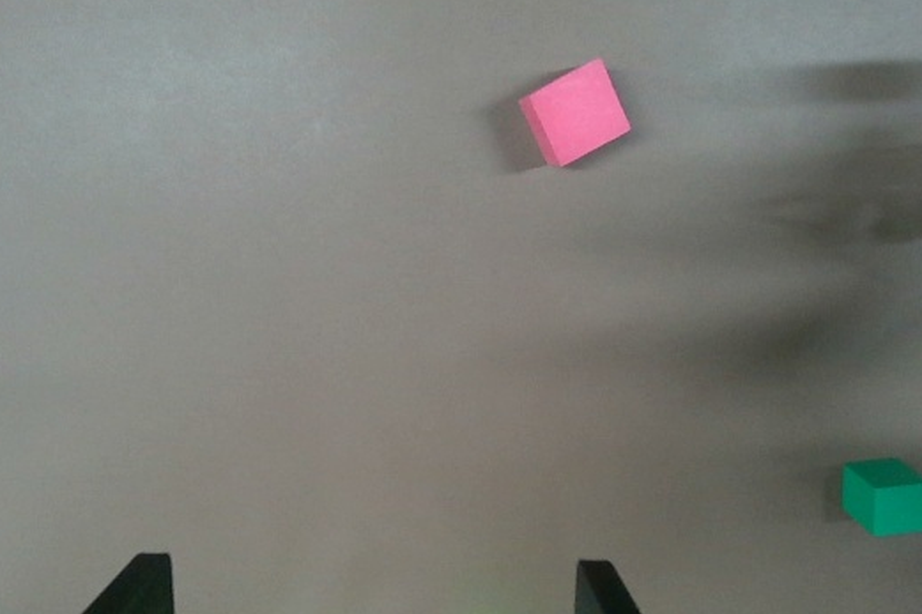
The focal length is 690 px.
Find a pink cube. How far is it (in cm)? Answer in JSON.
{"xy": [574, 110], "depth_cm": 51.5}
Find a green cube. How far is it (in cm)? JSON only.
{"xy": [885, 496], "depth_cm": 60.5}
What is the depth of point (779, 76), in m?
0.560
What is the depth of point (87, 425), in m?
0.659
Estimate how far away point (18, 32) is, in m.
0.564
